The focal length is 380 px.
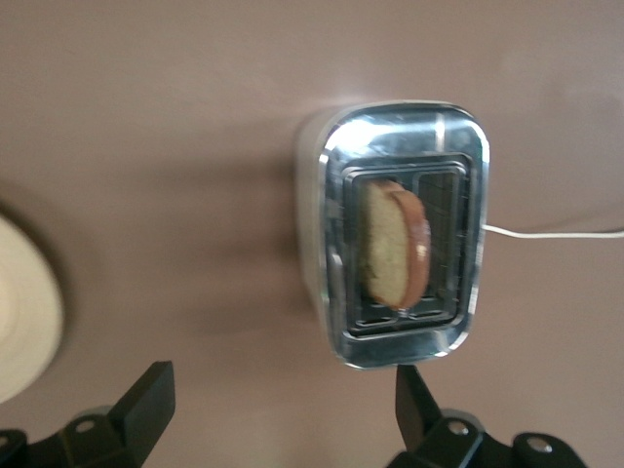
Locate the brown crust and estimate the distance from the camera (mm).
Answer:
(421,245), 282 mm

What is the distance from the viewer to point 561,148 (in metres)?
0.537

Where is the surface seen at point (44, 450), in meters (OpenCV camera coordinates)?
(-0.074, 0.059, 0.102)

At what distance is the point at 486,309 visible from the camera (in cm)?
59.8

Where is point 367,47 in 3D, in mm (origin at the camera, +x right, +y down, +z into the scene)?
(64, -229, 455)

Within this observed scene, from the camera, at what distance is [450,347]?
38.0 centimetres

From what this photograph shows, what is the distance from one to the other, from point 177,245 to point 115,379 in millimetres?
222

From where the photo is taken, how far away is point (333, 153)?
305mm

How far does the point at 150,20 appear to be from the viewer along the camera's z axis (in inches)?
16.21

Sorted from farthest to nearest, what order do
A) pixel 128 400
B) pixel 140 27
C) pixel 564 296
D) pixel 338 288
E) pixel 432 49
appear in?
pixel 564 296
pixel 432 49
pixel 140 27
pixel 338 288
pixel 128 400

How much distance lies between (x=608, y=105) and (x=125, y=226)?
2.228ft

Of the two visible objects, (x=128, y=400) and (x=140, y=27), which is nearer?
(x=128, y=400)

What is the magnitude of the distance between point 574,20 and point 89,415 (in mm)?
646

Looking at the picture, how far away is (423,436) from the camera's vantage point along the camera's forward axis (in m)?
0.113

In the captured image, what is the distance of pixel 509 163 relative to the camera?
0.531 metres

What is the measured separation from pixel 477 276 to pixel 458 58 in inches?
11.33

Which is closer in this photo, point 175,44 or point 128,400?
point 128,400

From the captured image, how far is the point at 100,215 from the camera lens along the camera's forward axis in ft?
1.519
